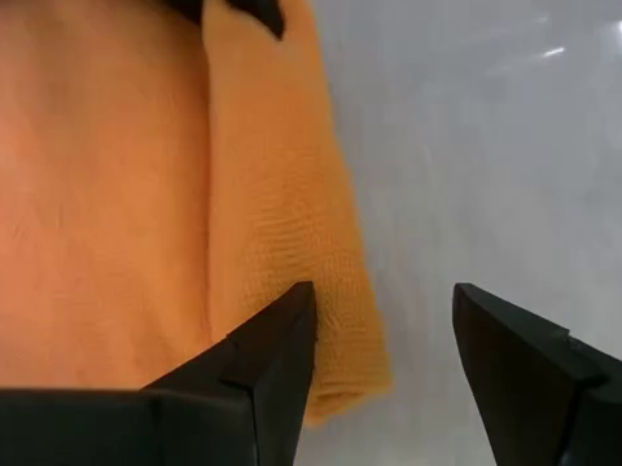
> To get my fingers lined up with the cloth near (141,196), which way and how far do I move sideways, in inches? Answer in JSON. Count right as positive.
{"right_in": -3.1}
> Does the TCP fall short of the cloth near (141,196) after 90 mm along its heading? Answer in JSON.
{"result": false}
